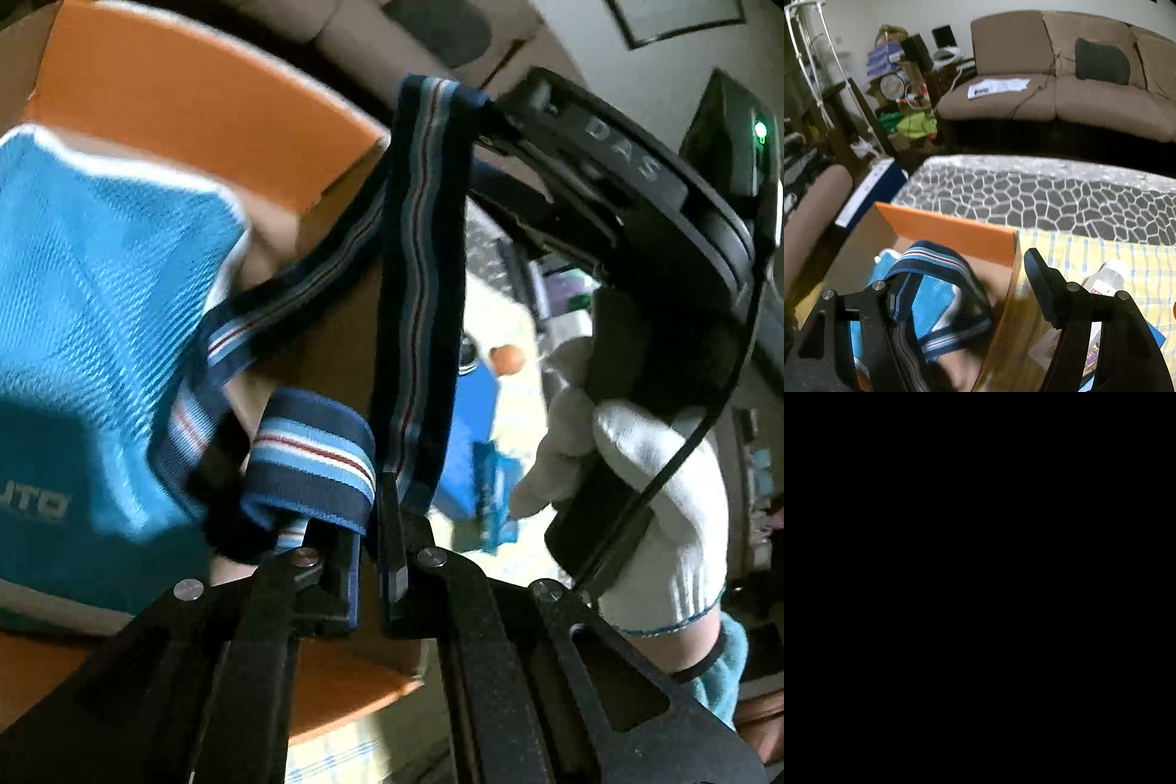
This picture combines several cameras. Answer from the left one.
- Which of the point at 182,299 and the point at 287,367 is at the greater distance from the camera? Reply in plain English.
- From the camera's viewpoint, the farther of the point at 182,299 and the point at 287,367 is the point at 287,367.
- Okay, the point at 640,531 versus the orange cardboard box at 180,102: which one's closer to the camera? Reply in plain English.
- Between the point at 640,531 and the orange cardboard box at 180,102, the lens is nearest to the point at 640,531.
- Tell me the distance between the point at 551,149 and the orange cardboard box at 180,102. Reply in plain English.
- The orange cardboard box at 180,102 lies at a distance from the point at 551,149 of about 7.8 inches.
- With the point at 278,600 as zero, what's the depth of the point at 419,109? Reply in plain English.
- Taking the point at 278,600 as the reference, the point at 419,109 is farther away by 1.3 inches.
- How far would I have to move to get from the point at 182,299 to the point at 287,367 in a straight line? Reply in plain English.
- The straight-line distance between the point at 182,299 and the point at 287,367 is 3.1 inches.
